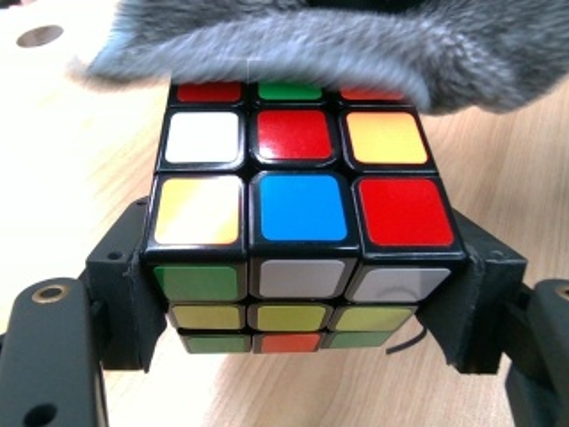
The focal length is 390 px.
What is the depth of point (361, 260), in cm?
7.1
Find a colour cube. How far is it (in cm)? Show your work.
Pixel: (301, 244)
Endpoints: (147, 219), (450, 214)
Span in the image = √((450 − 147)² + (219 − 214)²) = 303 px
Actual span ≈ 5.9 cm
Depth = focal length × actual span ÷ span in the image = 390 × 5.9 ÷ 303 = 7.6 cm
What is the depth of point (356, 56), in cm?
10.2
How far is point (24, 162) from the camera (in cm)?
26.6
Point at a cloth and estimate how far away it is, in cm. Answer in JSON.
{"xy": [461, 54], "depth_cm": 10.2}
